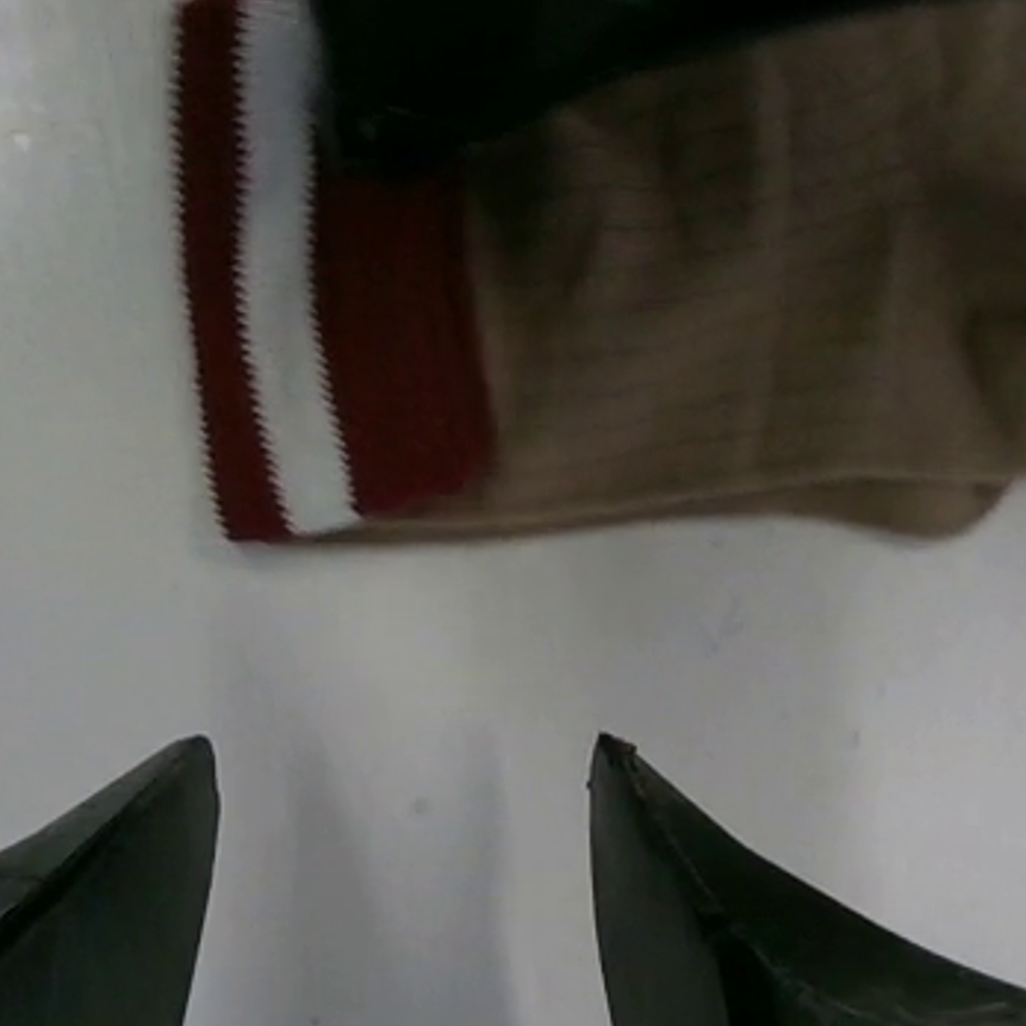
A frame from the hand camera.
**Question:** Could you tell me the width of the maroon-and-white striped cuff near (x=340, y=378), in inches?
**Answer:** Approx. 1.6 inches

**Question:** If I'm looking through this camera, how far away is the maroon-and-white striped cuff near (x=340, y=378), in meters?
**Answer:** Approx. 0.167 meters

